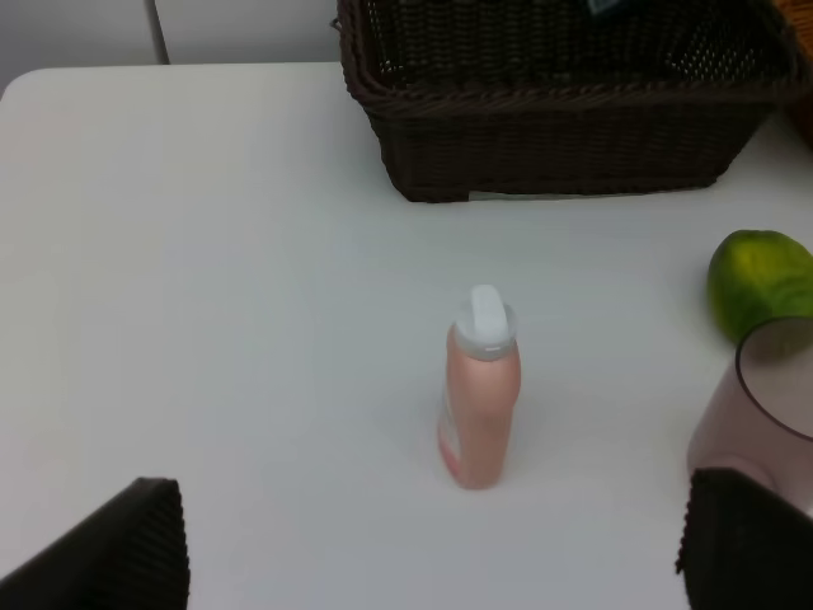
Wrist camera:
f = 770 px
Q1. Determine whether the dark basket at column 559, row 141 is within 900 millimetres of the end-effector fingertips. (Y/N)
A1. Y.

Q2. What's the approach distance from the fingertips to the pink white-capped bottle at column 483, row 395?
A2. It's 20 centimetres.

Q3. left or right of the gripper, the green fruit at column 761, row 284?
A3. For the green fruit at column 761, row 284, it's right.

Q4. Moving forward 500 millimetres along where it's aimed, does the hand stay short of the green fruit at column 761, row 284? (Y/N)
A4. N.

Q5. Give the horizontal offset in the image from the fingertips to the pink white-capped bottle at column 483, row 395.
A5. Maybe 3 centimetres right.

